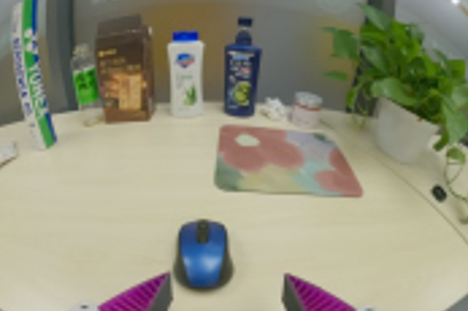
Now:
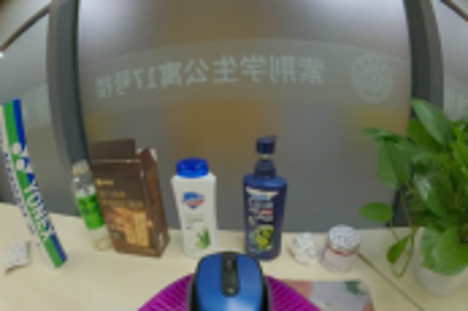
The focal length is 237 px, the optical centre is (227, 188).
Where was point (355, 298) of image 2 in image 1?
[324, 144]
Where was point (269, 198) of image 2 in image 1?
[247, 58]
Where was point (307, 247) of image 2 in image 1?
[277, 107]
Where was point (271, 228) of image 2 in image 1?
[249, 85]
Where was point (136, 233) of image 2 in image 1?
[130, 97]
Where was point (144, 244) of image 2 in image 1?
[136, 107]
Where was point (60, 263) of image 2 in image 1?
[51, 143]
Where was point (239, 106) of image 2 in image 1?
[219, 5]
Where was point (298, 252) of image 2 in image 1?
[270, 111]
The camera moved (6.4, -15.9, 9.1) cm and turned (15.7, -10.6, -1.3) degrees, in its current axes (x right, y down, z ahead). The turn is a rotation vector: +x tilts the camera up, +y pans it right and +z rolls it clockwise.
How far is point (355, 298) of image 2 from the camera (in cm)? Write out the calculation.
Match in image 1: (324, 144)
Lens distortion: too large to triangulate
Depth by eye ~ 34.3 cm
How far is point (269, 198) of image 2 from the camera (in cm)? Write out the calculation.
Match in image 1: (247, 58)
Lens distortion: too large to triangulate
Depth by eye ~ 39.7 cm
